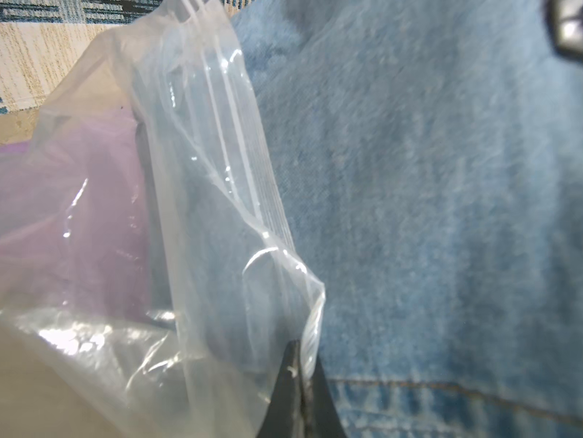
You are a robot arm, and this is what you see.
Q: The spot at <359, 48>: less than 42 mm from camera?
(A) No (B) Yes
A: (A)
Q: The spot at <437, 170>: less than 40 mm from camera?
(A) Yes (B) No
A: (B)
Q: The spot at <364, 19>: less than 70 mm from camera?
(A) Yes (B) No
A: (B)
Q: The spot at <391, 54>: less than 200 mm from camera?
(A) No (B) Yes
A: (B)
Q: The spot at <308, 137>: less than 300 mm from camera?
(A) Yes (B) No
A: (A)
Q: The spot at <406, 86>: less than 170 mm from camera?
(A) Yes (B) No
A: (A)
